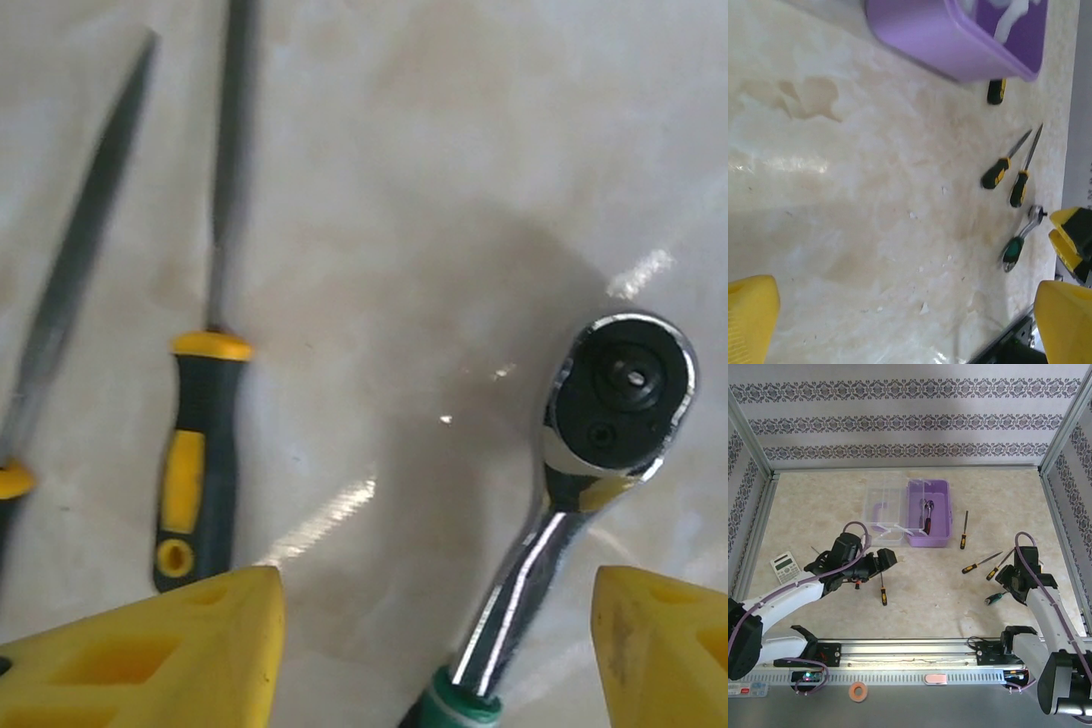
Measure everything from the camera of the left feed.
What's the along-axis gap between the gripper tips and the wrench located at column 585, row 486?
Along where the gripper points, the separation between its tips and the wrench located at column 585, row 486 is 0.025 m.
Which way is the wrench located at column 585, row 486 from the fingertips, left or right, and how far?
The left-right offset of the wrench located at column 585, row 486 with respect to the end effector is 0.029 m to the right.
